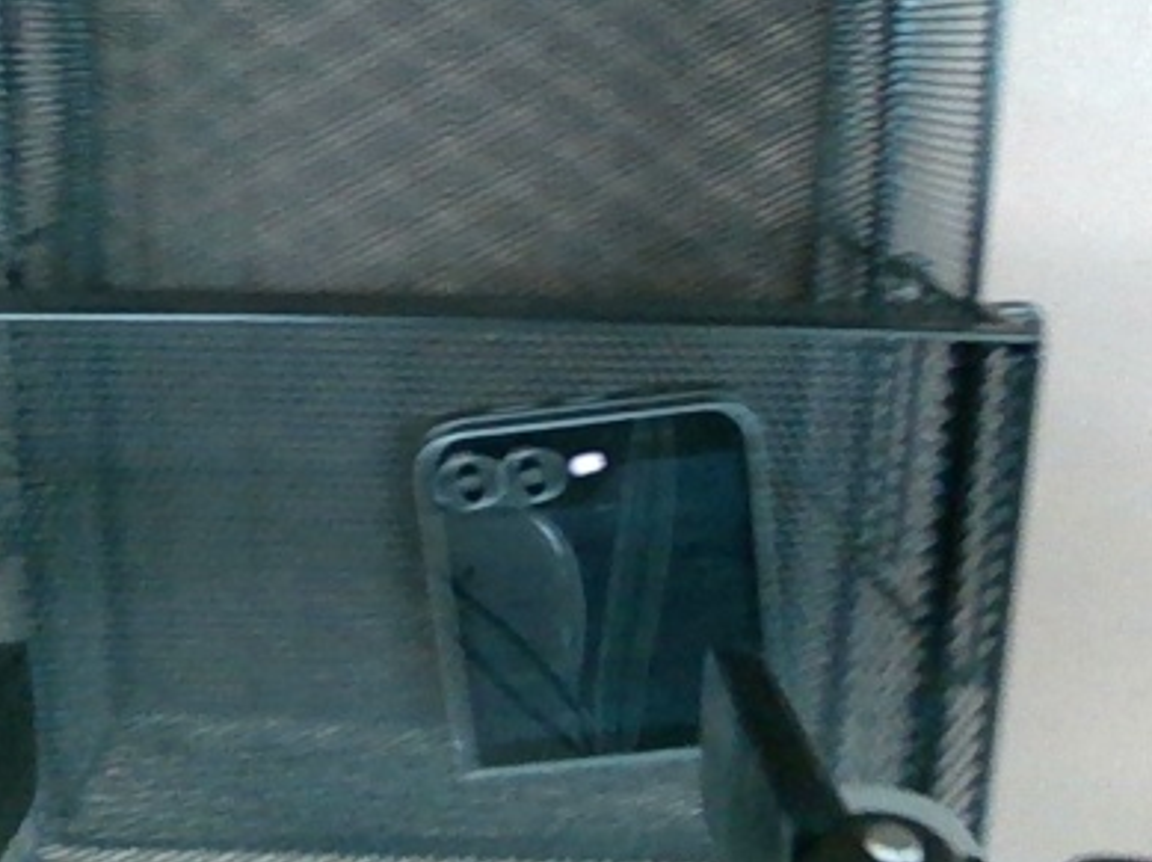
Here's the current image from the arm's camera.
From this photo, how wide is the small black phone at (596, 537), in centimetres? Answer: around 7.4cm
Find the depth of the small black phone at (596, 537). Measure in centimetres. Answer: around 24.8cm
